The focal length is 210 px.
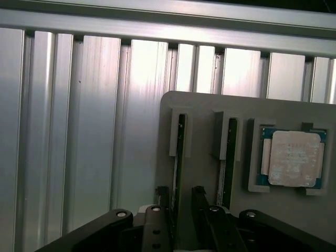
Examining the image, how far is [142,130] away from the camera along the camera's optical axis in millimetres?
175

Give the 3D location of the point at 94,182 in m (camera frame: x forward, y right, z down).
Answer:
(0.176, -0.063, 0.046)

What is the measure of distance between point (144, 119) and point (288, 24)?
0.483 ft

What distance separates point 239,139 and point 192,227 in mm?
83

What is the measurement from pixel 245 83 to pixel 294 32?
6.3cm

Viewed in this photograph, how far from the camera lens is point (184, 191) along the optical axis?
171 mm

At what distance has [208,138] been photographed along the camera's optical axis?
171 mm

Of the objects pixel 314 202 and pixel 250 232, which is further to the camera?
pixel 314 202

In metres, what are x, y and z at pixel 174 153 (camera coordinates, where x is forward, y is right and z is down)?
(0.152, 0.006, 0.018)

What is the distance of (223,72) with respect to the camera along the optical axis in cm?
17.7

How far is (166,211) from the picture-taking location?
107 mm

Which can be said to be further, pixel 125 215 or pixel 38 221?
pixel 38 221

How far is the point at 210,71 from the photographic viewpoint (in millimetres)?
177

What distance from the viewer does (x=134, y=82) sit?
0.175 metres

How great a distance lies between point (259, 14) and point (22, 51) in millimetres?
203

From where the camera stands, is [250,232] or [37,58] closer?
[250,232]

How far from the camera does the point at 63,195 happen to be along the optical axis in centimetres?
17.6

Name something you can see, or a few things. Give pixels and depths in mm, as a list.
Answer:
- ram [180, 153]: 149 mm
- square processor chip [291, 158]: 159 mm
